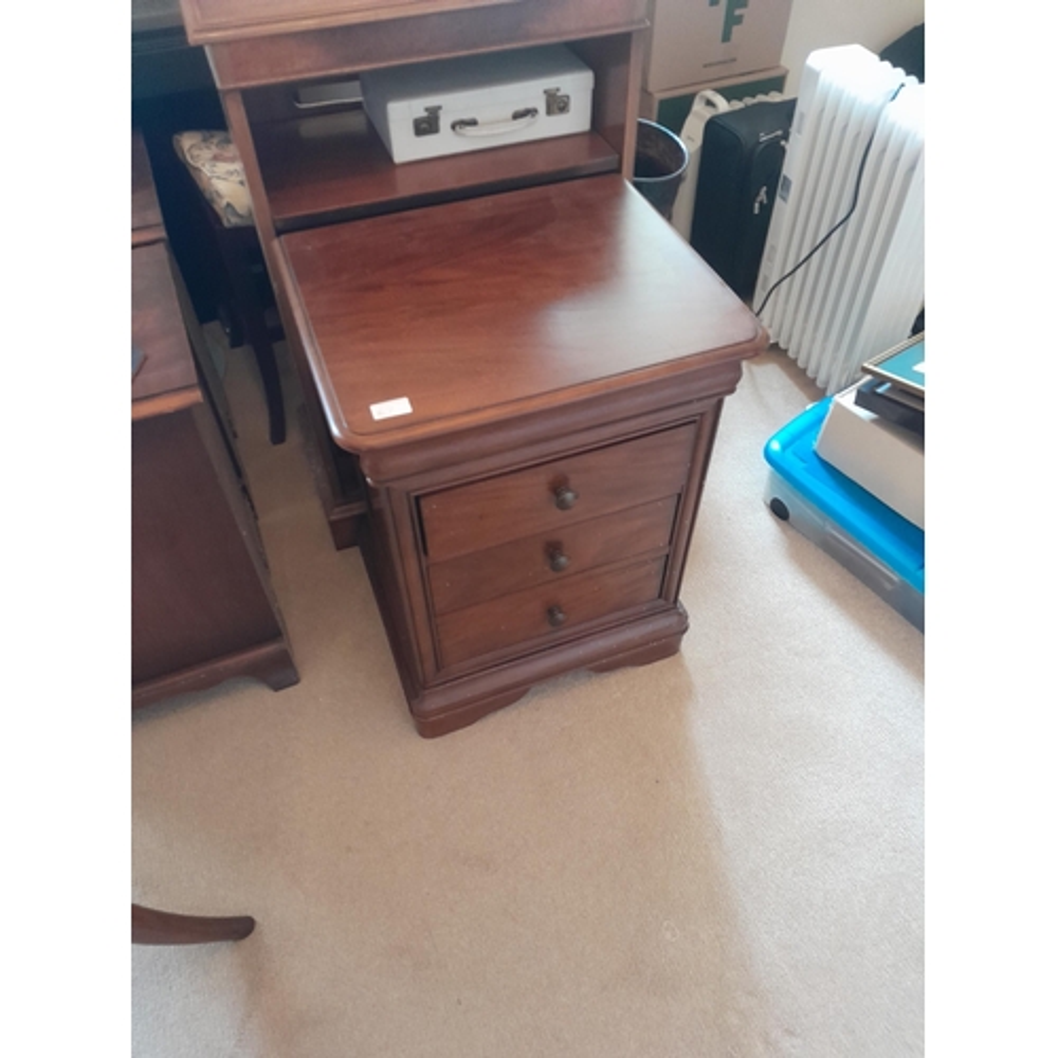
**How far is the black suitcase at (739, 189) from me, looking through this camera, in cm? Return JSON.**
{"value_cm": 235.0}

